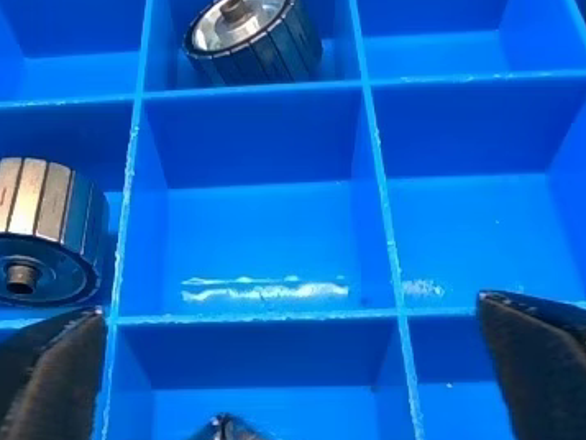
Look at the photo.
Not the pixel distance, the real one: how far is the spot at (181,353) from the spot at (253,38)?

8.1 centimeters

Find out if the spot at (258,91) is farther than 6.4 centimeters from the camera
Write 1 for yes and 0 for no.

1

i need the depth for the spot at (253,38)

16.4 centimeters

How far is the spot at (404,96) located from the spot at (258,91)?

3.3 centimeters

What's the z-distance of the spot at (181,353) from the camera?

12.8 centimeters

Find the real distance, not the image one, between the spot at (376,148) and the spot at (521,339).

5.9 centimeters

